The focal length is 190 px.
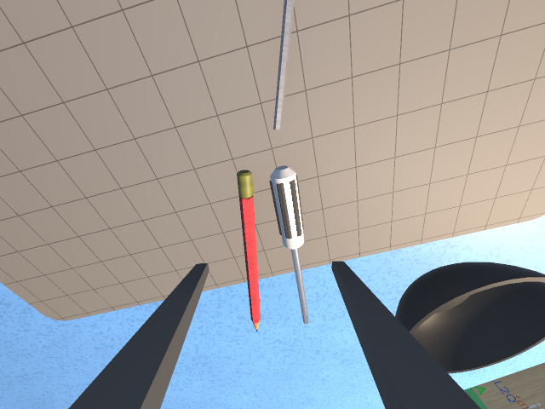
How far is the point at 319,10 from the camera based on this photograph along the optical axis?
0.215 feet

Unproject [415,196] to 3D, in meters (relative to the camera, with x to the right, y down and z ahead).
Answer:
(0.077, -0.004, 0.101)

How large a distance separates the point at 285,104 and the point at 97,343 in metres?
0.220

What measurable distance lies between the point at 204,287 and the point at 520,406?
0.451 metres

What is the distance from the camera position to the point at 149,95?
0.244 ft

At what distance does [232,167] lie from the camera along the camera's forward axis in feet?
0.292

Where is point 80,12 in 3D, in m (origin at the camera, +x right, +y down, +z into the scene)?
(-0.064, -0.064, 0.063)

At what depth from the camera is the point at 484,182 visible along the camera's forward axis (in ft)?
0.325

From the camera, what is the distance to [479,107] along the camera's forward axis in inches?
3.24

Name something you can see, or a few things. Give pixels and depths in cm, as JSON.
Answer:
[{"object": "screwdriver", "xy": [289, 221], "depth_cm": 9.0}, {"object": "pencil", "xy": [249, 242], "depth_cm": 10.1}, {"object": "bowl", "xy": [476, 316], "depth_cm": 13.5}]

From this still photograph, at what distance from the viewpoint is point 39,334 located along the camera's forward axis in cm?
14.0

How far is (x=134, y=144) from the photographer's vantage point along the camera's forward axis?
0.082m

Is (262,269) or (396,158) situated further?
(262,269)

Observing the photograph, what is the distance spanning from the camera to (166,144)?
8.3 cm

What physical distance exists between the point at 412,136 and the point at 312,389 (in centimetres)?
26.2

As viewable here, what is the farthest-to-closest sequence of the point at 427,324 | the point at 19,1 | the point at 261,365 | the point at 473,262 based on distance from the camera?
the point at 261,365 > the point at 427,324 > the point at 473,262 > the point at 19,1

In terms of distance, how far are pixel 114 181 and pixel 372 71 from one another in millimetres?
123

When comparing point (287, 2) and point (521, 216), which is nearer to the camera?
point (287, 2)
